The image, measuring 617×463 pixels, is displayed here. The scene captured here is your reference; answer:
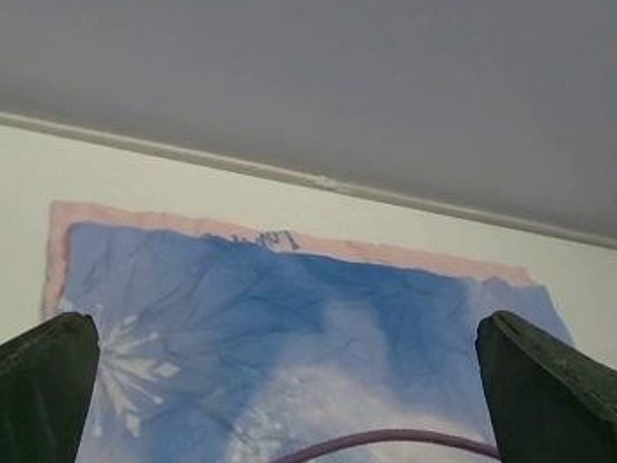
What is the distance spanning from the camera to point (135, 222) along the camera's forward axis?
659 millimetres

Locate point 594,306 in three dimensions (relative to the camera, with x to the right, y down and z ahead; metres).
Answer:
(0.360, 0.094, 0.865)

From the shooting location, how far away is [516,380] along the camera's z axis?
125mm

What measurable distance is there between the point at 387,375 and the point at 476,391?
3.71 inches

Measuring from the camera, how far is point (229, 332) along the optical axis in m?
0.60

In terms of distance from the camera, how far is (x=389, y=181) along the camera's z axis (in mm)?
880

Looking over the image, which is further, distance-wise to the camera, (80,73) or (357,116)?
(357,116)

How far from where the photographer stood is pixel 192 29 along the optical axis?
0.70 metres

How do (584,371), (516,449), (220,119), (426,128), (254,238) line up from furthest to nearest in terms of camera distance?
(426,128), (220,119), (254,238), (516,449), (584,371)

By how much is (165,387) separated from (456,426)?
0.859ft

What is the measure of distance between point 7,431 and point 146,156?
2.171 ft

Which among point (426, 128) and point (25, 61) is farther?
point (426, 128)

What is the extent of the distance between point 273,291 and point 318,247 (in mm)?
100

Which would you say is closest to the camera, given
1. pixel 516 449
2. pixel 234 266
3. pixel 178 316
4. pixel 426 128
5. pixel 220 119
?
pixel 516 449

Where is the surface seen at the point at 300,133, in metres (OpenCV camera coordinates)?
(-0.009, -0.112, 0.807)

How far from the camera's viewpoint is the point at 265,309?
0.63 meters

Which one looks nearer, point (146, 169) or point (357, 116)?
point (146, 169)

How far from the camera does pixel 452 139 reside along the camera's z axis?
851 mm

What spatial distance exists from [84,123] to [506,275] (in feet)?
1.69

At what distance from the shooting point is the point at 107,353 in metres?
0.53

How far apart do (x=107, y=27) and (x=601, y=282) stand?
690 millimetres

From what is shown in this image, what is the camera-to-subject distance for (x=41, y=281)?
0.57 meters

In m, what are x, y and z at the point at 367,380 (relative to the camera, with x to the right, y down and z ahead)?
(0.053, 0.133, 0.616)
